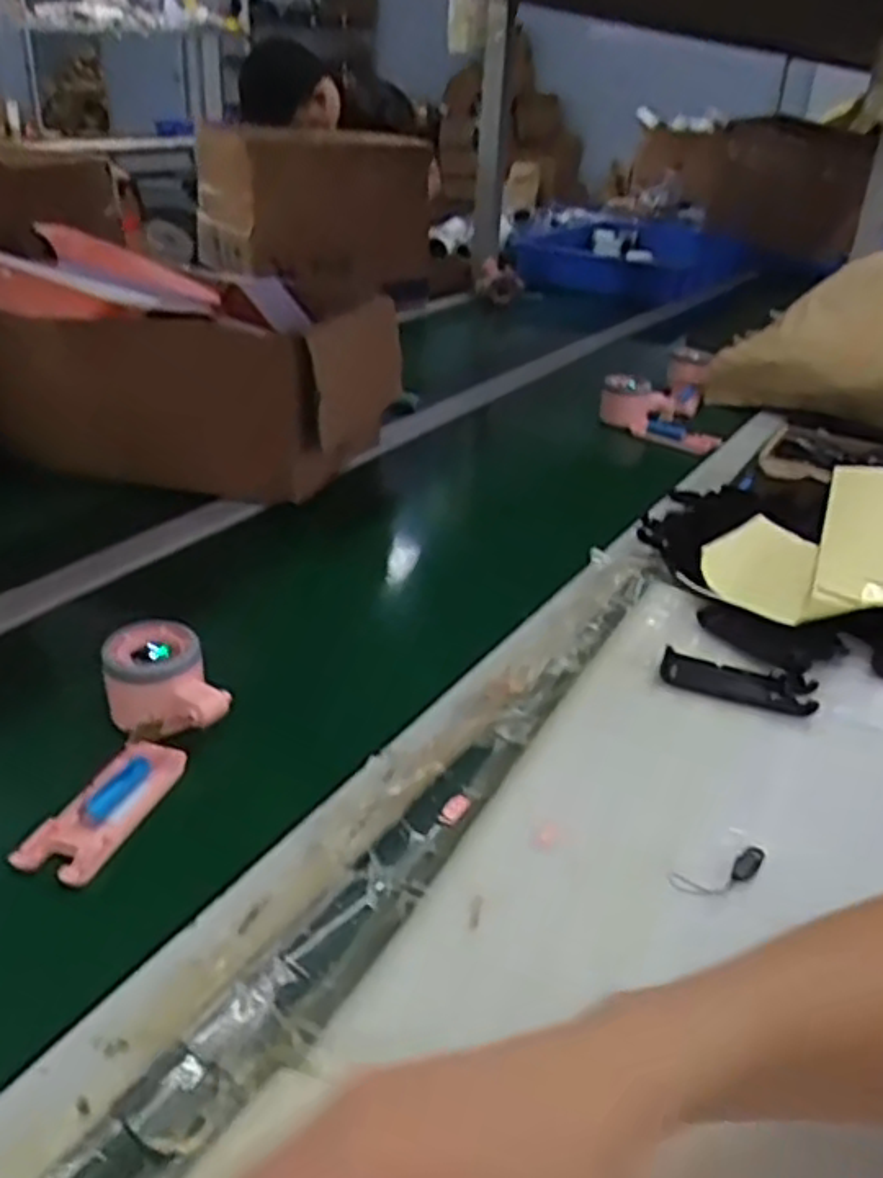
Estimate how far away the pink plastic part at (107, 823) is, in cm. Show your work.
Endpoints: (26, 873), (156, 743)
Real size ≈ 10.0 cm
Size in the image = √((156 - 26)² + (873 - 743)²) = 184 px
Focal length ≈ 920 px
Distance from the camera = focal length × real size / size in the image = 920 × 10.0 / 184 = 50.0 cm
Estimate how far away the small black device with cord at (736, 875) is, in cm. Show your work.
Endpoints: (675, 887), (765, 853)
Real size ≈ 5.1 cm
Size in the image = √((765 - 675)² + (887 - 853)²) = 96 px
Distance from the camera = focal length × real size / size in the image = 920 × 5.1 / 96 = 48.9 cm
